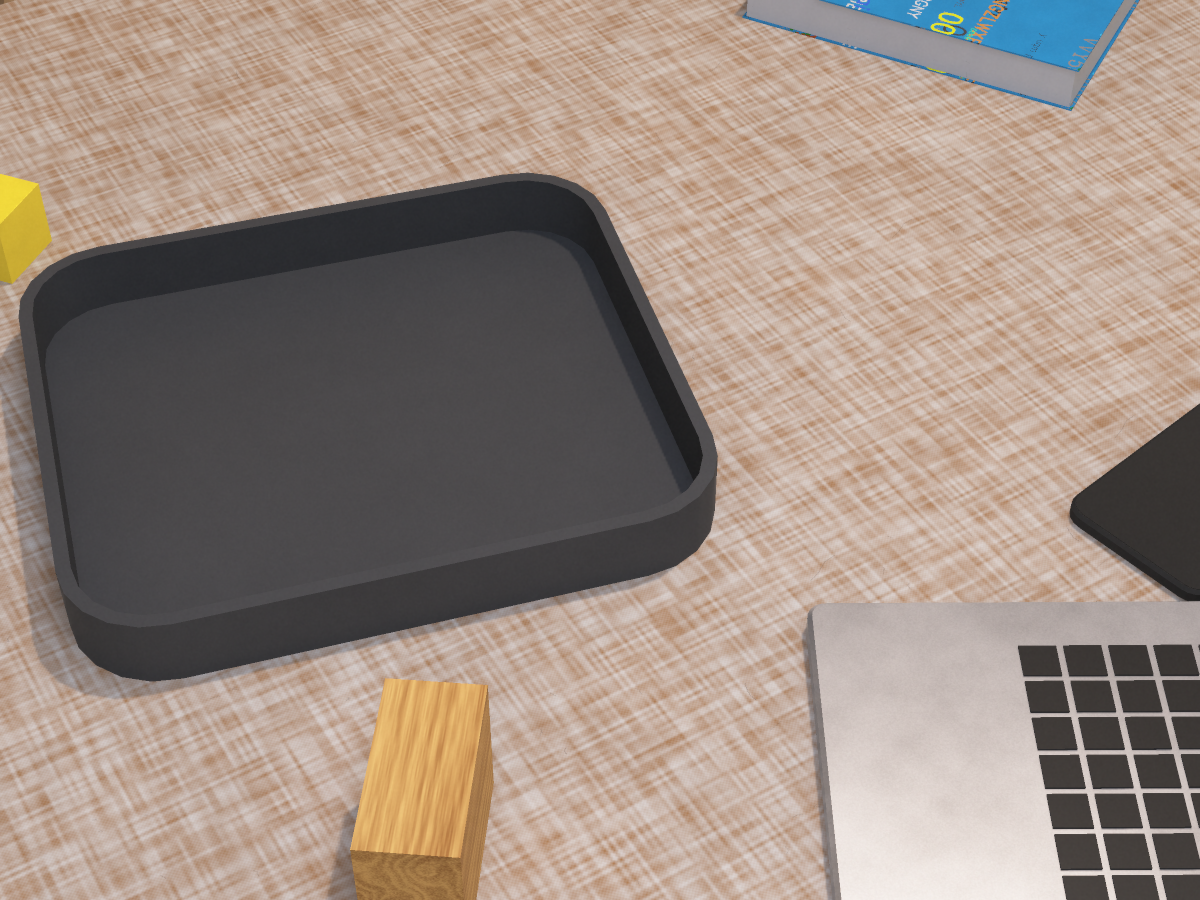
Edge to edge, how wide is the tray located at 355,424? Measure in cm. A rough figure will do. Don't use digits.
=> Twenty-nine centimetres
What's the as-the-crow-flies distance from the block located at 425,794 to the tray located at 355,424? Measure in cm. A rough figure will do. Don't use digits.
=> Twenty-seven centimetres
In this image, which is closer: the tray located at 355,424 or the block located at 425,794?
=> The block
